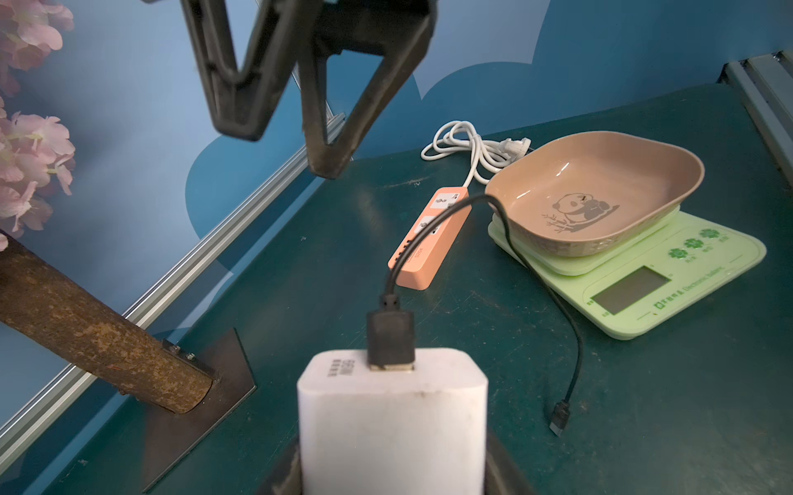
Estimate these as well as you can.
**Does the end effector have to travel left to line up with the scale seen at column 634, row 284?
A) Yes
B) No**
B) No

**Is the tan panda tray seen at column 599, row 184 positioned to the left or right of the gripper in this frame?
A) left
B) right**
B) right

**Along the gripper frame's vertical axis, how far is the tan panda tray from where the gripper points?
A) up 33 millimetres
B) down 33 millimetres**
A) up 33 millimetres

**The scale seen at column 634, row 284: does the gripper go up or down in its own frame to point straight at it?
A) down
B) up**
A) down

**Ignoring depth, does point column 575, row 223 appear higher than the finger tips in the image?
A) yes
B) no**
A) yes

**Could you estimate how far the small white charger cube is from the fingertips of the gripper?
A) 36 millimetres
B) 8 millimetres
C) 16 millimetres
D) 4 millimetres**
A) 36 millimetres

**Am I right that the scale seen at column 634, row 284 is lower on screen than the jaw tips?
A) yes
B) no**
B) no

